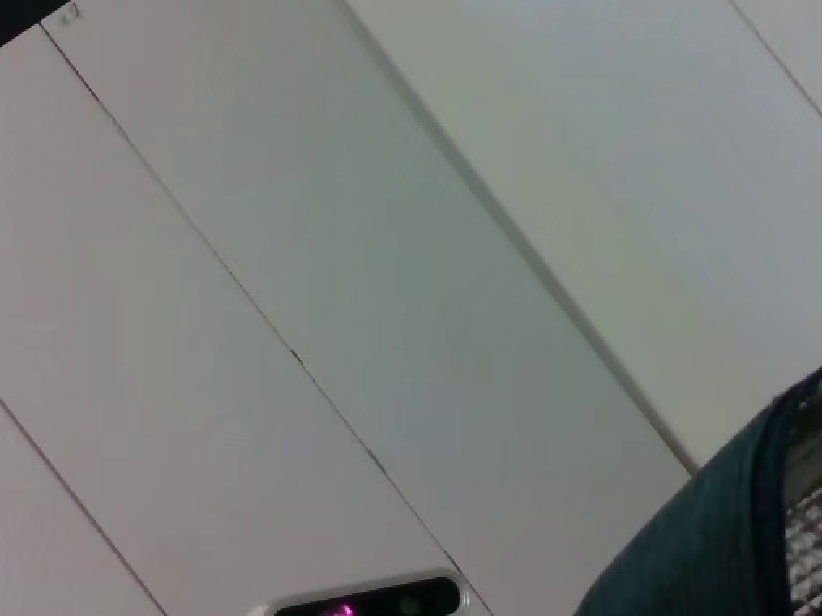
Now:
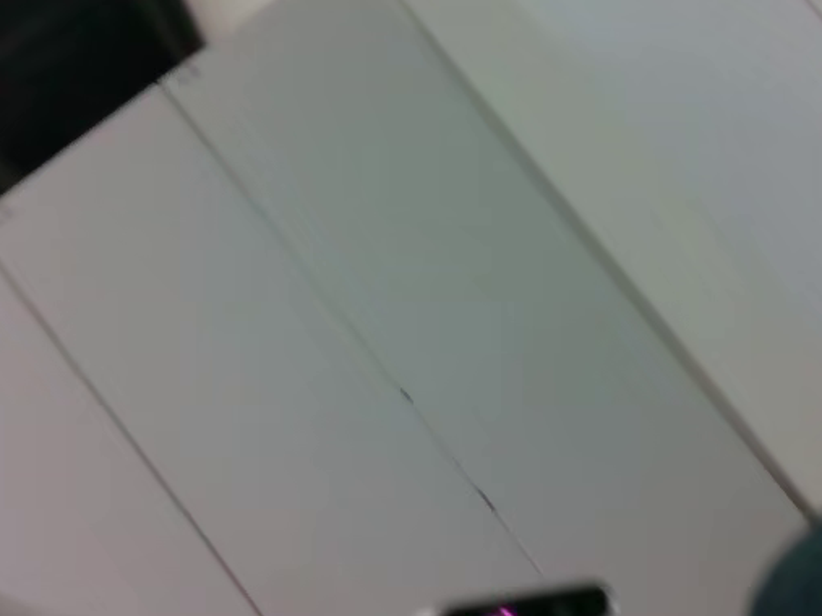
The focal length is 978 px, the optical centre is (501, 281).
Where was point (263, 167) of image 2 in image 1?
[150, 118]
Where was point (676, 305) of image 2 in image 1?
[578, 272]
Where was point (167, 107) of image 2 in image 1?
[50, 50]
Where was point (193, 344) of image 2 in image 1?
[72, 303]
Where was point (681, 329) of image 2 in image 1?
[582, 297]
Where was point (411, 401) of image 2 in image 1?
[305, 365]
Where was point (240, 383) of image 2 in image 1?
[123, 345]
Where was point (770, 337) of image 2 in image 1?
[667, 308]
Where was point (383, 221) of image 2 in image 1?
[279, 178]
